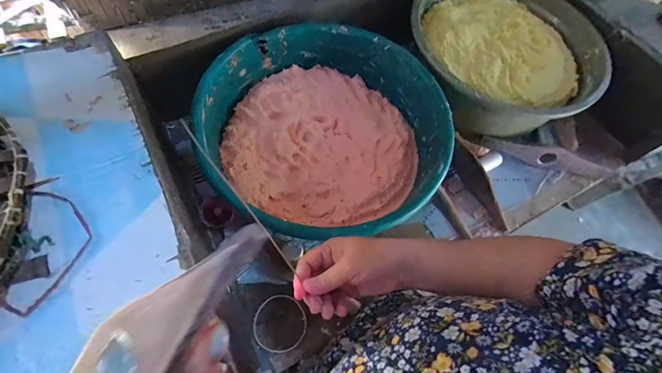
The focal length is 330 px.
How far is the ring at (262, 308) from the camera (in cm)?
55.8
